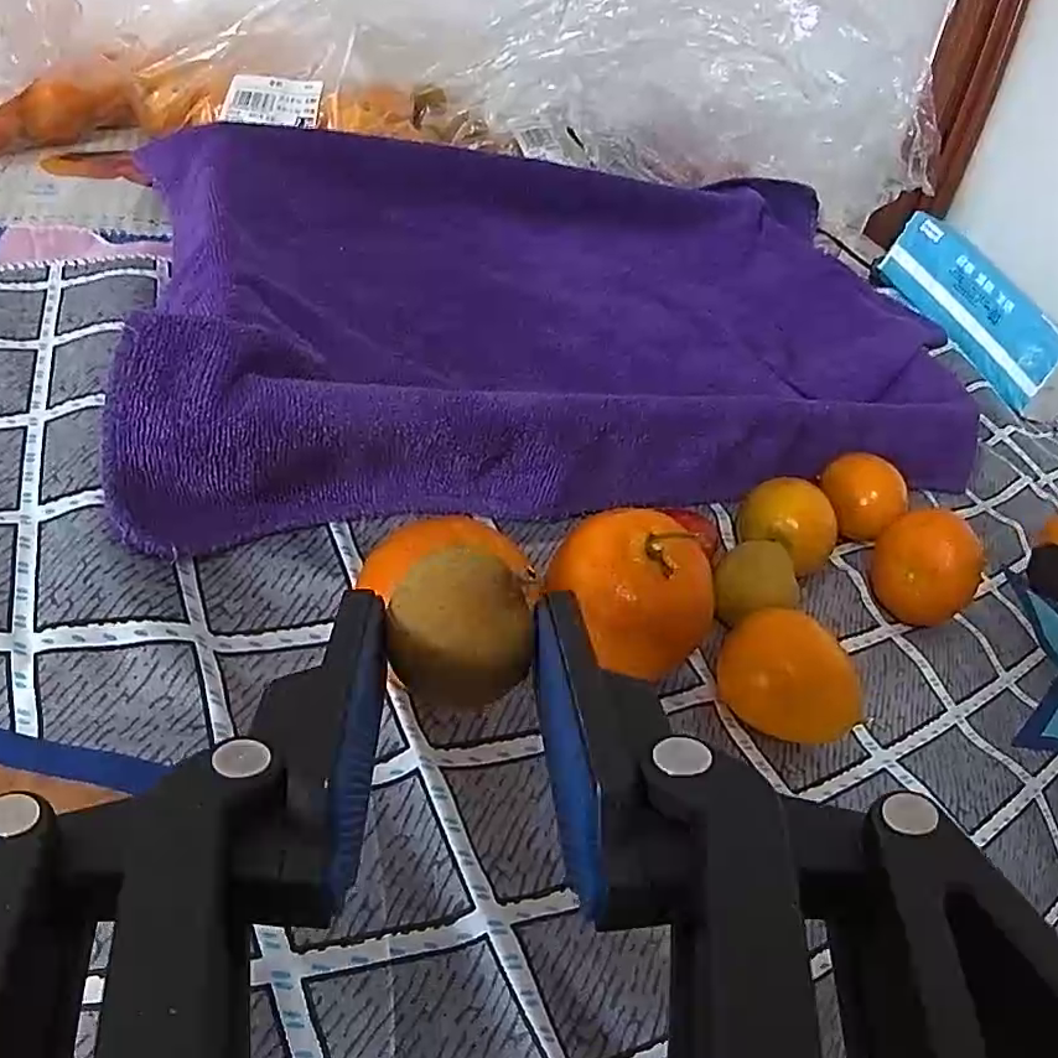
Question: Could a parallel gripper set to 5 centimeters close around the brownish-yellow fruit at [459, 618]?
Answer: yes

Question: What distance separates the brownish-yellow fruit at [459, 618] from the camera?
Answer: 11.0 centimeters

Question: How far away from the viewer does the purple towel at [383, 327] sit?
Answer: 26.9 centimeters

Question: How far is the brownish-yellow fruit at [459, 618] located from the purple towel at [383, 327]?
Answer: 17.3 centimeters

